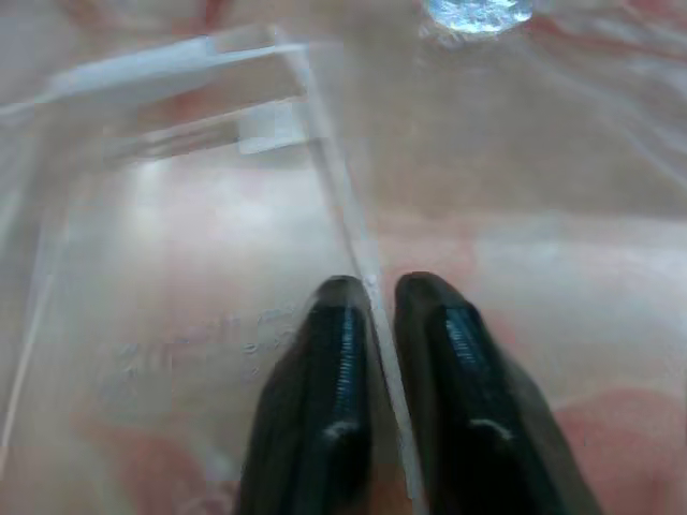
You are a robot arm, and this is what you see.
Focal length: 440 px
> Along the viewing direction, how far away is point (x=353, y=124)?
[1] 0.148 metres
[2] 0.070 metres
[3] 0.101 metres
[1] 0.148 metres
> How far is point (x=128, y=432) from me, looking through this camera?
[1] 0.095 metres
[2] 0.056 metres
[1] 0.095 metres
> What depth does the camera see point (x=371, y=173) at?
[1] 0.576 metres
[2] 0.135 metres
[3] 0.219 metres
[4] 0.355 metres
[2] 0.135 metres
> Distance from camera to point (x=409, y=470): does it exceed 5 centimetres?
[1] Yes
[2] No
[1] Yes
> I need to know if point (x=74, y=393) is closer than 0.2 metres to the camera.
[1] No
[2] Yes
[2] Yes
